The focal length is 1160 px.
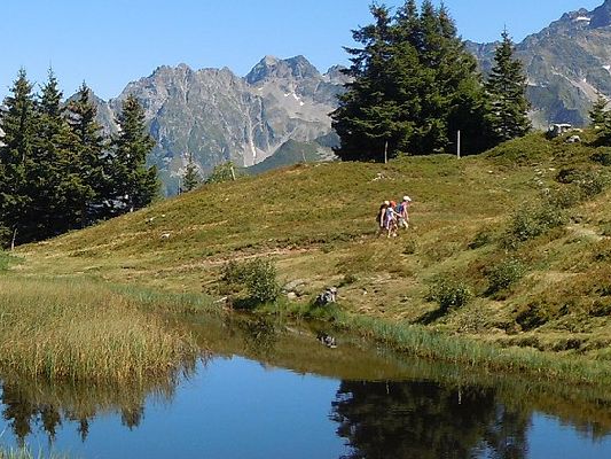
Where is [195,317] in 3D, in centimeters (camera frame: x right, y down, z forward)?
(-333, 272, 3669)

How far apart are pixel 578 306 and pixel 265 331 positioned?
361 inches

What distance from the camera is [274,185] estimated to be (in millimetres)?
74246

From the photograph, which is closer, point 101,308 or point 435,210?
point 101,308

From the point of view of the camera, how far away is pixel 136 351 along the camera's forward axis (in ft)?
79.1

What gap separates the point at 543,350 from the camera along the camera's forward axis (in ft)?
87.4

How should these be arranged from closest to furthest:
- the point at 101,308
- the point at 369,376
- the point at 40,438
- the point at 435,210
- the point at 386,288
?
1. the point at 40,438
2. the point at 369,376
3. the point at 101,308
4. the point at 386,288
5. the point at 435,210

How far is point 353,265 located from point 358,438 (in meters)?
25.1

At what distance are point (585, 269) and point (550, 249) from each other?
3.78 m

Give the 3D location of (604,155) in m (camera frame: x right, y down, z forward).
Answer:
(19.57, -4.82, 74.40)

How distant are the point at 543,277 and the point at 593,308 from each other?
4.99m

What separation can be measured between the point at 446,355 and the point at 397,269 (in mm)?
14025

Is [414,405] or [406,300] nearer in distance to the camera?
[414,405]

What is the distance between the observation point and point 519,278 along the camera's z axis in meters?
34.4

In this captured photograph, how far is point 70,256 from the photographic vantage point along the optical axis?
64.3m

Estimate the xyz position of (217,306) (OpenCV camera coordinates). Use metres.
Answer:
(-2.87, 2.60, 39.60)

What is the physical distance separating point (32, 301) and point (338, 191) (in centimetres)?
3871

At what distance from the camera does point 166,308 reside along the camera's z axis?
125 feet

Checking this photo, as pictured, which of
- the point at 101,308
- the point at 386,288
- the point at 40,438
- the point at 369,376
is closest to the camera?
the point at 40,438

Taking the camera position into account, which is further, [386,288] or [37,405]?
[386,288]

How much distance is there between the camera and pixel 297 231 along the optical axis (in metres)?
59.2

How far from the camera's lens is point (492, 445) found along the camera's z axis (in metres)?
17.0

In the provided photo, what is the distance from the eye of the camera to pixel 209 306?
39.4m
